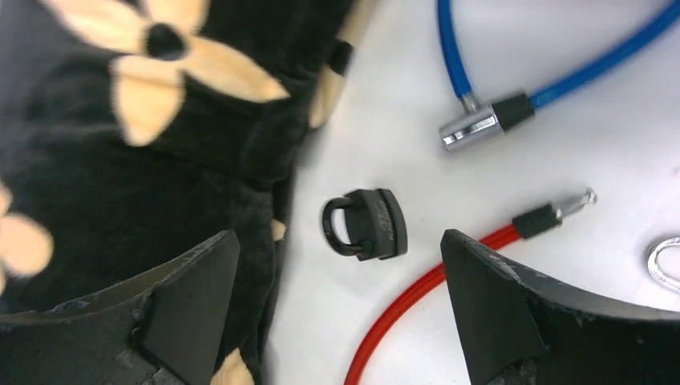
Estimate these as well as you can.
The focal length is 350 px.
How far is the padlock seen at [374, 216] laterally from where the fingertips are? Report lengths in centimetres. Tell me briefly. 2.4 cm to the right, approximately.
